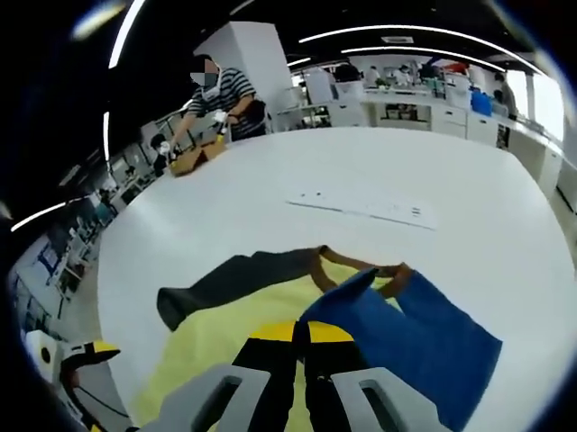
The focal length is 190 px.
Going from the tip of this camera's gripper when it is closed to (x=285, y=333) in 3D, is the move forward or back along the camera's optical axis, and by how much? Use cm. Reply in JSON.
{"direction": "back", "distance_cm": 4.3}

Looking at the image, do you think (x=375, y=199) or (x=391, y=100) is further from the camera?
(x=391, y=100)

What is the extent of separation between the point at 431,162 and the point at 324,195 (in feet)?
1.026

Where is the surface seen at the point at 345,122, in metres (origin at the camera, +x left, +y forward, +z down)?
(-0.541, 1.867, -1.241)

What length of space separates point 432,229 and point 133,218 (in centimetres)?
119.6

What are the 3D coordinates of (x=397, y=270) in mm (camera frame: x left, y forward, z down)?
(-126, 216, 49)

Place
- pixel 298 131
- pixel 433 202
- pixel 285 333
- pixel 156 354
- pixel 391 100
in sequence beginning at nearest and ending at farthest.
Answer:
pixel 285 333, pixel 156 354, pixel 433 202, pixel 298 131, pixel 391 100

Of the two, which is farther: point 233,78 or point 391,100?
point 391,100

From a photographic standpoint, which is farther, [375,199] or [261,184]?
[261,184]

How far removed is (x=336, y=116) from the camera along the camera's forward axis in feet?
6.093

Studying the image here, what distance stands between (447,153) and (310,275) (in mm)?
540

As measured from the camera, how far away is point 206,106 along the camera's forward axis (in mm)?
1062

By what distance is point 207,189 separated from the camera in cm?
60.6

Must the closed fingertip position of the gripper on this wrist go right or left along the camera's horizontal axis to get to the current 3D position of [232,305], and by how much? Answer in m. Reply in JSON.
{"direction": "left", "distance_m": 0.103}

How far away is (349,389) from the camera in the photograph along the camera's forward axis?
0.046m

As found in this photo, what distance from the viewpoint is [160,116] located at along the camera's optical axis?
3.373 metres

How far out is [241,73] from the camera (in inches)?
36.71

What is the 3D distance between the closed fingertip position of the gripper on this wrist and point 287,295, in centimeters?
11.6

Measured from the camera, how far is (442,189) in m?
0.306

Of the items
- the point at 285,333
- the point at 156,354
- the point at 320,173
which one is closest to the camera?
the point at 285,333

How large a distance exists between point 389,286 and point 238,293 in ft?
0.672

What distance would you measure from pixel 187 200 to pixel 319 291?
59.7 cm

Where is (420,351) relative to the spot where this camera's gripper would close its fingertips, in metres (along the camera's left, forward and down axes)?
(-0.115, 0.011, 0.069)

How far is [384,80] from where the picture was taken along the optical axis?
10.298 feet

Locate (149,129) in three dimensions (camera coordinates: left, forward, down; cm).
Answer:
(401.3, 340.7, -278.1)

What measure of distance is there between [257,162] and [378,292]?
610 millimetres

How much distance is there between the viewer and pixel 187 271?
1.072 feet
